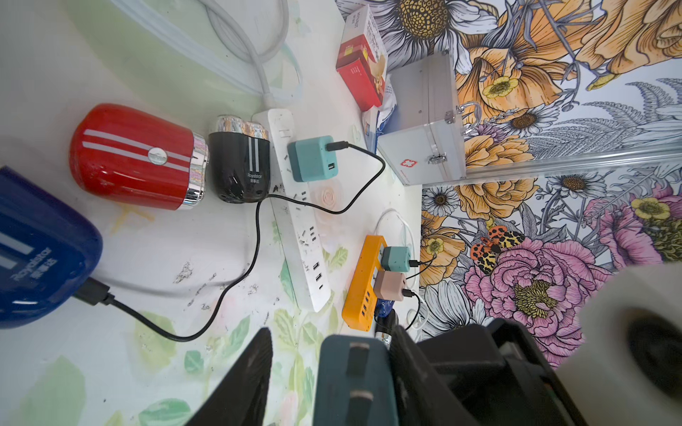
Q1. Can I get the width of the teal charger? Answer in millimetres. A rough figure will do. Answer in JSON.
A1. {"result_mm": 50}

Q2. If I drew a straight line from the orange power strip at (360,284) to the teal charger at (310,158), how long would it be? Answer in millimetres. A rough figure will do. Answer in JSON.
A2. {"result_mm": 244}

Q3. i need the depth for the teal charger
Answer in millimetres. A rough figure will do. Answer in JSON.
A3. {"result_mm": 243}

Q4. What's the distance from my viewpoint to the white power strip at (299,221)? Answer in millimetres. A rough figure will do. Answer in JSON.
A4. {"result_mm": 270}

